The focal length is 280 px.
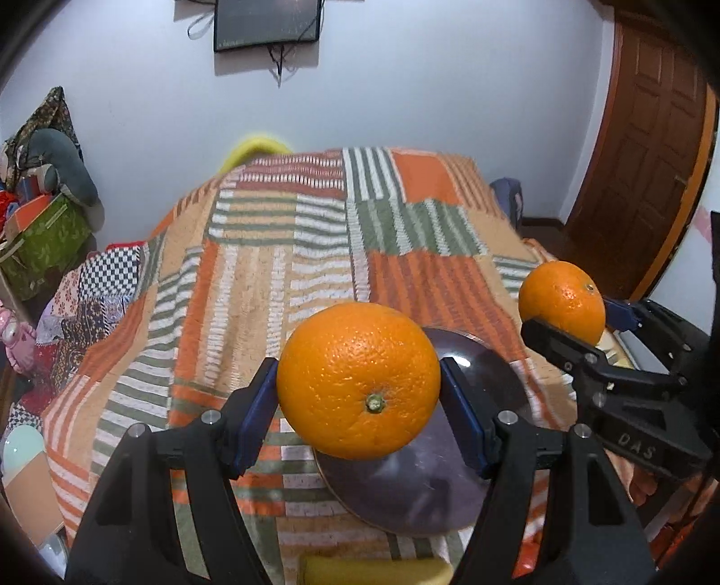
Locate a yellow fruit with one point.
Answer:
(376, 570)

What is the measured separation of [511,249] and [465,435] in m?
0.433

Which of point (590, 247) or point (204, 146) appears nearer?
point (204, 146)

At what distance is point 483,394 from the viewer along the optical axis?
8.4 centimetres

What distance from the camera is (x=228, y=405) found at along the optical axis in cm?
7.8

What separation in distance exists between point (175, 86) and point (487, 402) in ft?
4.225

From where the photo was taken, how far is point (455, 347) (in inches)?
10.01

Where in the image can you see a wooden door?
[648,149]

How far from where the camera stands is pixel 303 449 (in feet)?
0.634

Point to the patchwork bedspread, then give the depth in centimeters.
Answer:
(279, 270), 32.6 centimeters

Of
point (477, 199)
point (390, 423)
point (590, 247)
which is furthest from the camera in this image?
point (590, 247)

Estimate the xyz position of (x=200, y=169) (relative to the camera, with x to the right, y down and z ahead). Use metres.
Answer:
(-0.697, -0.519, 0.971)

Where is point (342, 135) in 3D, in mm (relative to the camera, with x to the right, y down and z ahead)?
(-81, -662, 1056)

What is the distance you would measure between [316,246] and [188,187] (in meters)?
1.039

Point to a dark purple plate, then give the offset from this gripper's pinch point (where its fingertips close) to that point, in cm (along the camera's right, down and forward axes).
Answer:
[418,491], offset (4.4, 12.1, 3.8)

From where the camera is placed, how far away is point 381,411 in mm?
89

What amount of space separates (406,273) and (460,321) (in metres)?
0.090

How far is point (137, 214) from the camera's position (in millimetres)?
981

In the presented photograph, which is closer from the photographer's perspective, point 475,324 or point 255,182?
point 475,324

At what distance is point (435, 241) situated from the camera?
0.390 metres

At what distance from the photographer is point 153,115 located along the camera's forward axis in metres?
0.720
